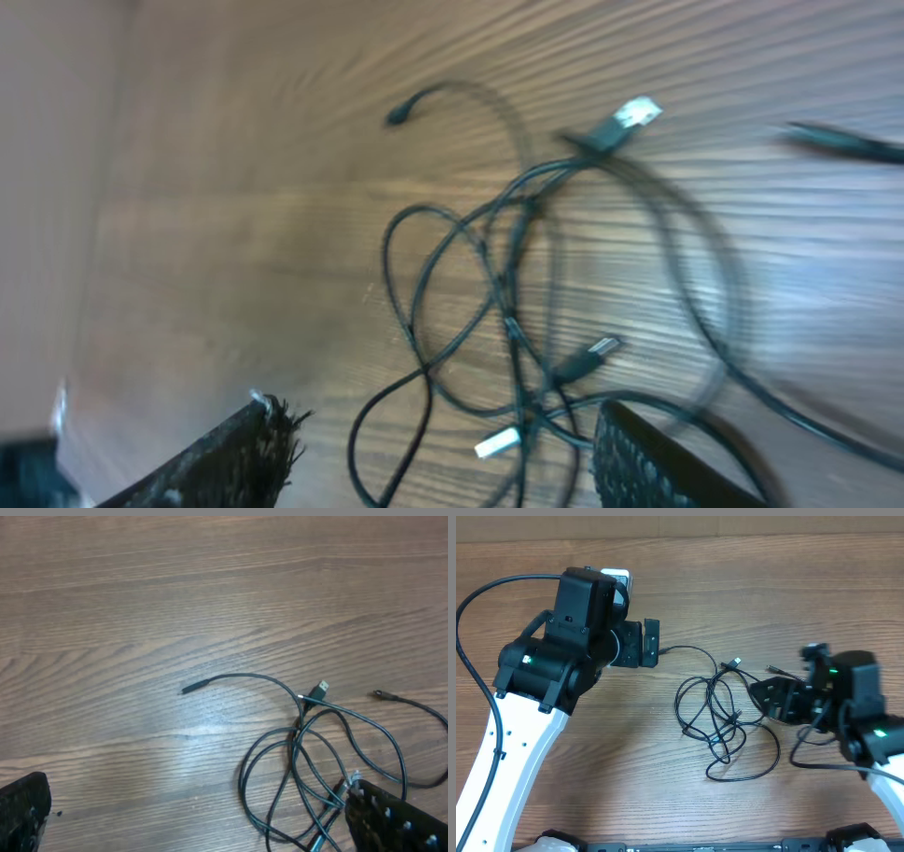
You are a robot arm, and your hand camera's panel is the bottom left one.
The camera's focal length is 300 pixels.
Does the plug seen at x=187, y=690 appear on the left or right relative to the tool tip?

I'm going with left.

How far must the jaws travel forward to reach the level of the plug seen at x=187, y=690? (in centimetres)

I'd say 27.8 cm.

